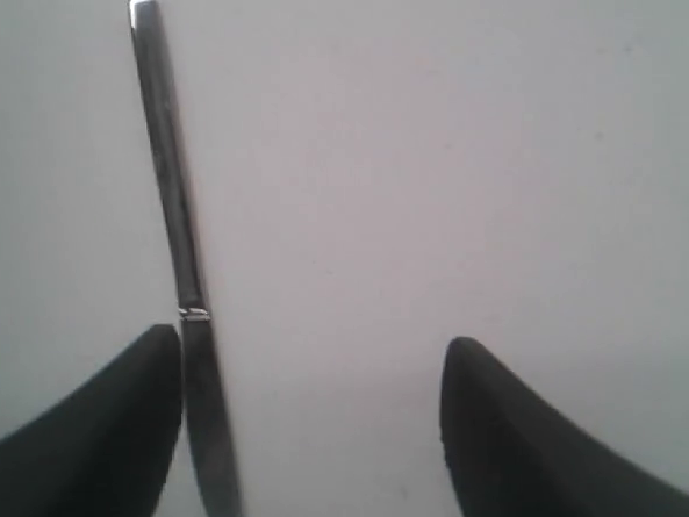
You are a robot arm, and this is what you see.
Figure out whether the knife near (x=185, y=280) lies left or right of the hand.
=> left
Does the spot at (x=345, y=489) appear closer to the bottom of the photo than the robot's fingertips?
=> yes
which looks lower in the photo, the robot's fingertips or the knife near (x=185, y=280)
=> the robot's fingertips
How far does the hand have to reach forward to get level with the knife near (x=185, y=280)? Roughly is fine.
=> about 11 cm
